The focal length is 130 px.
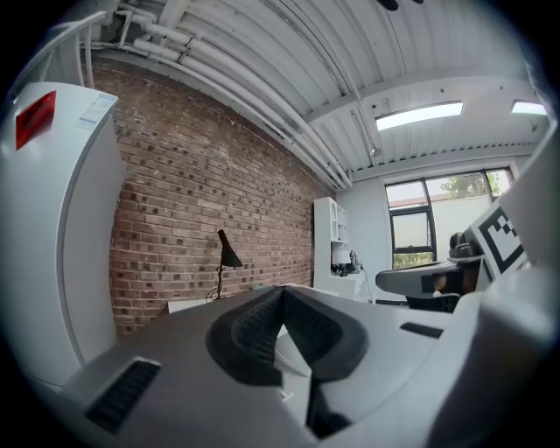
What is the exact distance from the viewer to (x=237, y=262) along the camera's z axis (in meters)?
0.78

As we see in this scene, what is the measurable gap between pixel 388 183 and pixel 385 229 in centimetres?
117.8

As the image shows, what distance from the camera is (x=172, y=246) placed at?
699 millimetres

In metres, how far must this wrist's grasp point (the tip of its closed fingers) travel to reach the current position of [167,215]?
0.93

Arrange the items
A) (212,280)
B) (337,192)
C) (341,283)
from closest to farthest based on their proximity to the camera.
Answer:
(212,280), (341,283), (337,192)

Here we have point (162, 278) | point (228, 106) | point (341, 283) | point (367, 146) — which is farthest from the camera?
point (367, 146)

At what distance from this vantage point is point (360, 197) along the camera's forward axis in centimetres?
275.1

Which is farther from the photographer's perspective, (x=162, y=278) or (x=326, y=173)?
(x=326, y=173)

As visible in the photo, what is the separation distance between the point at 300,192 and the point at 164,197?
5.220ft

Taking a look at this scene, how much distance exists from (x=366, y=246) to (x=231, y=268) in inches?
105.95

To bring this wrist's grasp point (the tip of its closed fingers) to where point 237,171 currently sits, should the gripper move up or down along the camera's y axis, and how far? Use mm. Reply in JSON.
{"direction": "up", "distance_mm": 528}

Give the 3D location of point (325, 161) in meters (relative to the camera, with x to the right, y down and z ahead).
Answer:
(0.776, -1.071, 2.074)

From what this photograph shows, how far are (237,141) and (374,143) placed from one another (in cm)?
229.1

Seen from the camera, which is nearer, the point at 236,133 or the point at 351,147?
the point at 236,133

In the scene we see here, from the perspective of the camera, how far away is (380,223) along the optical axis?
2.42 metres

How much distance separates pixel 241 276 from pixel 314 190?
1803mm

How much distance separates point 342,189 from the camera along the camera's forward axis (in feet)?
9.52

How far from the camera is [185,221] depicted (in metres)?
0.78

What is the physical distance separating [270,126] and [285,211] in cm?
100.2

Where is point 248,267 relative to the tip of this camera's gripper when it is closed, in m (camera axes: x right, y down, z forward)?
(-0.286, 0.329, 1.010)

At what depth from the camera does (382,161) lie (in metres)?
2.29

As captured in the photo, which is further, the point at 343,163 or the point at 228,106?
the point at 343,163

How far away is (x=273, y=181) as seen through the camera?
1.46m

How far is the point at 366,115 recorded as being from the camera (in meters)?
1.35

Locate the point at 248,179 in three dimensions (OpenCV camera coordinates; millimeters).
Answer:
(-304, -416, 1190)

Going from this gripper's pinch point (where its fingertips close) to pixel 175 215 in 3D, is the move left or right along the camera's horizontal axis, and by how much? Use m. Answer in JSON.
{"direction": "left", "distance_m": 0.688}

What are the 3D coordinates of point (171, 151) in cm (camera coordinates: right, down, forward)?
(-75.6, -50.1, 69.4)
